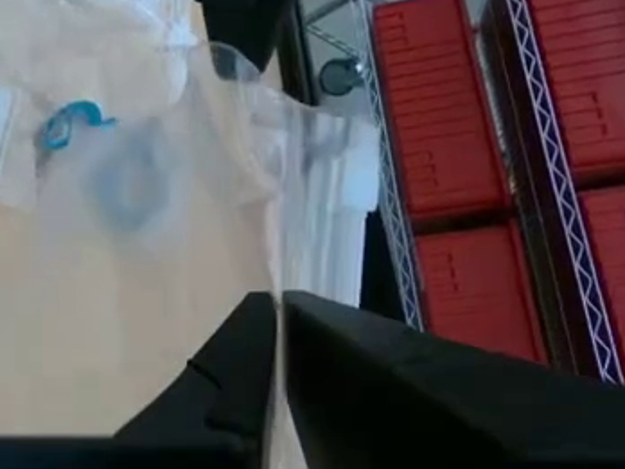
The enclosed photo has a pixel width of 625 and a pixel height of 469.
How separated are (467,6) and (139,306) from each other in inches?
53.03

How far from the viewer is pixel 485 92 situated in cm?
135.0

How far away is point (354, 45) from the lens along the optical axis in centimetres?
170.1

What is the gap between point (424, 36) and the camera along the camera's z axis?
55.07 inches

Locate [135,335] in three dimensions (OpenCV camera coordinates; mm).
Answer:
(-97, 55, 309)

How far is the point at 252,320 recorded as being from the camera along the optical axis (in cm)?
8.9

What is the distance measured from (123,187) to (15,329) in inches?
4.07

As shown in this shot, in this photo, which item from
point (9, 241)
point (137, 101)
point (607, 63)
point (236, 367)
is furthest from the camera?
point (607, 63)

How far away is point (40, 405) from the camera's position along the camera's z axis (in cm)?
25.7

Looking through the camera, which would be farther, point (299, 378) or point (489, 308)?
point (489, 308)

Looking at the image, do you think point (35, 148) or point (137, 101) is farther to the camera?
point (137, 101)

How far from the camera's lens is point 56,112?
11.71 inches

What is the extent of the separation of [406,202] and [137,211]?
1.055m

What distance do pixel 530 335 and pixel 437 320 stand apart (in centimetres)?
17.4

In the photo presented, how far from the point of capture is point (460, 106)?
1353 millimetres

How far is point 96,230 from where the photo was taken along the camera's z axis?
0.992 feet

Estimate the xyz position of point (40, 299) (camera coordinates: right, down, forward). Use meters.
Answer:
(-0.133, 0.032, 0.268)

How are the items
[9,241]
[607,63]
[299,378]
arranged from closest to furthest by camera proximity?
[299,378] → [9,241] → [607,63]

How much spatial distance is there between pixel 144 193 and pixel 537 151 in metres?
1.002

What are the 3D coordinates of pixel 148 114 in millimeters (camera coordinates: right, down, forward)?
(-103, -75, 352)

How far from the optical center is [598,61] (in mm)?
1168

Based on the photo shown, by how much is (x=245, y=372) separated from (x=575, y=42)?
4.187 ft

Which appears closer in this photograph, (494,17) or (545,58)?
(545,58)
